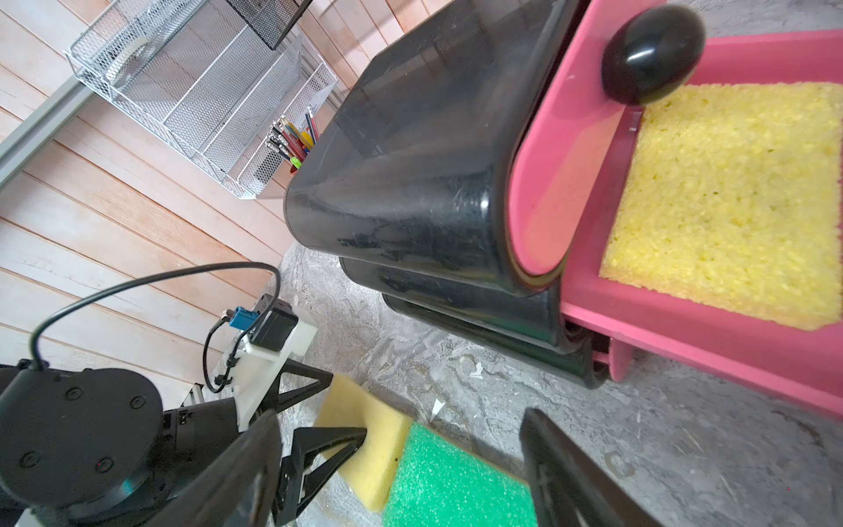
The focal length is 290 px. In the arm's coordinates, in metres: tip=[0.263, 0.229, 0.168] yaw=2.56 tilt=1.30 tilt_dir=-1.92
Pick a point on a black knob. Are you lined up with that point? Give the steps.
Black knob: pixel (652, 55)
Going straight down, the gripper lands at: (563, 493)
Error right in the image ≈ 0.116 m
Error up in the image ≈ 0.097 m
Image right, in the arm's axes = (cos(yaw), sin(yaw)) = (cos(2.56), sin(2.56)) = (-0.836, 0.549)
Image up, in the arm's axes = (-sin(yaw), cos(yaw)) = (-0.549, -0.836)
Move = error right × image right + error up × image up = 0.116 × (-0.836, 0.549) + 0.097 × (-0.549, -0.836) = (-0.150, -0.017) m
Target = tip + move = (0.263, 0.229) + (-0.150, -0.017) = (0.113, 0.212) m
Distance to move = √((-0.150)² + (-0.017)²) = 0.151 m
Lined up (within 0.02 m)? 0.151 ≥ 0.02, so no
